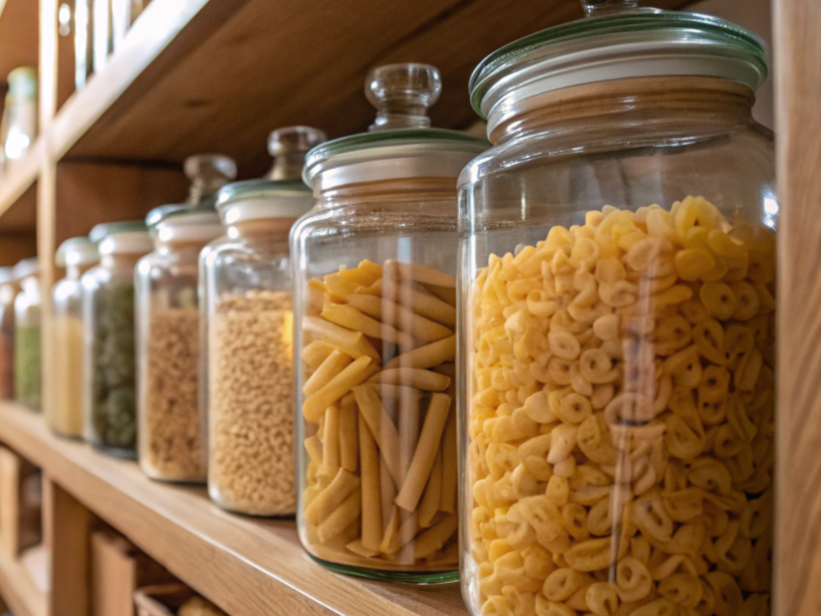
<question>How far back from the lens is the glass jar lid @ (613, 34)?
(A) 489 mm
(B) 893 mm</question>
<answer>(A)</answer>
